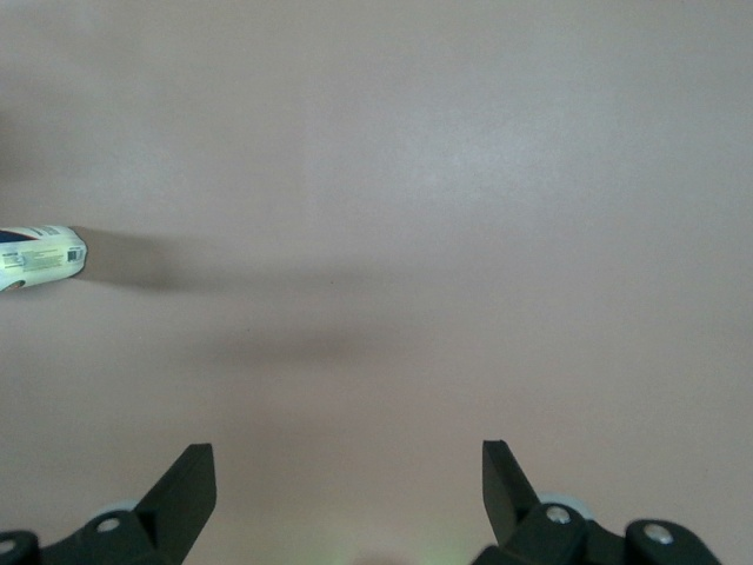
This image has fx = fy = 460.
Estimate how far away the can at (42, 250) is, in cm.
60.5
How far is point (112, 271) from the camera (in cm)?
64.2
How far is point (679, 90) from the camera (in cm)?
56.5
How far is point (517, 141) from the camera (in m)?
0.586
